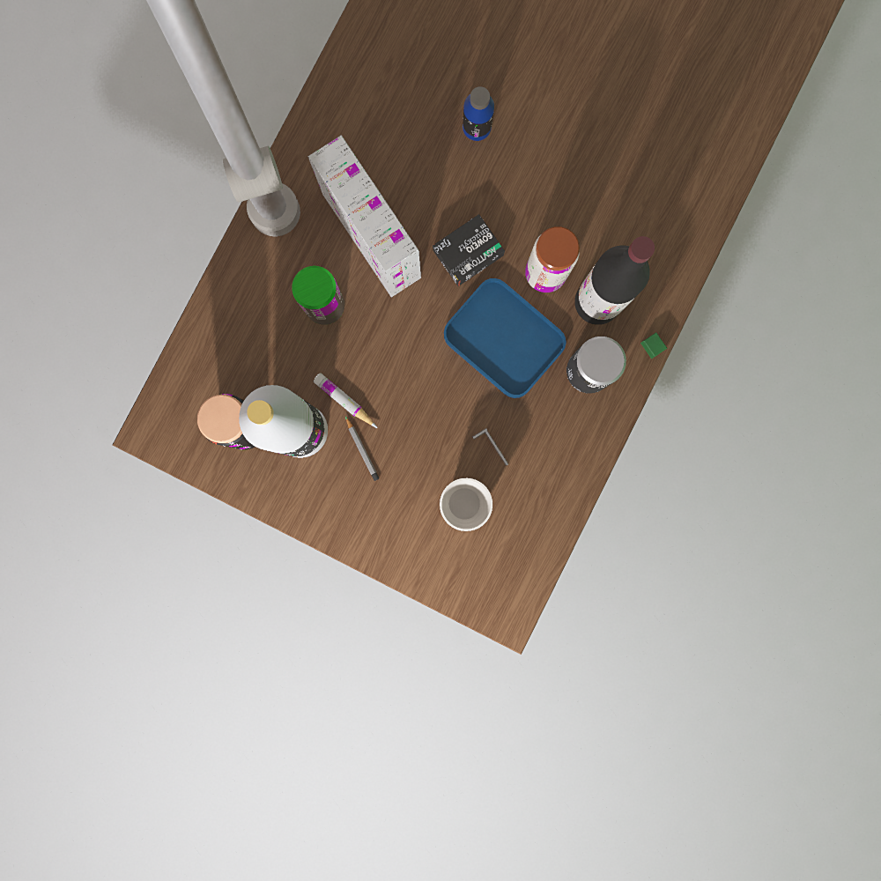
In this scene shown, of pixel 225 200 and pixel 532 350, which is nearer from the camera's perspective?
pixel 532 350

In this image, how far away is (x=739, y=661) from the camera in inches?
75.44

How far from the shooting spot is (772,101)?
1.38 m

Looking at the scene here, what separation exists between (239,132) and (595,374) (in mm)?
601

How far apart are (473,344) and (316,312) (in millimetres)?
261

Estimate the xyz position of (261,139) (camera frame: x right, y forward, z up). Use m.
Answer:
(-0.430, 1.991, 0.722)

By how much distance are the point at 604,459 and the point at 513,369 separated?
0.21 m

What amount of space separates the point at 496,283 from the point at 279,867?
55.67 inches

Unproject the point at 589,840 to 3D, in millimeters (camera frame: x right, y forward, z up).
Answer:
(341, 1891, -911)

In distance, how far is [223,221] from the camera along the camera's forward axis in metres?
1.98

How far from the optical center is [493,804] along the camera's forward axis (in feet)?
6.22

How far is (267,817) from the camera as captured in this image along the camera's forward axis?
1.89 meters

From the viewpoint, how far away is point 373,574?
132.8 centimetres

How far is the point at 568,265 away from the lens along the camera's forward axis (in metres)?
1.22

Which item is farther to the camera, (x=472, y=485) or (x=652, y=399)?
(x=652, y=399)

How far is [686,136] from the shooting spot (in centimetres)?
137.3

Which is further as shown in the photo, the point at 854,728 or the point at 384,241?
the point at 854,728
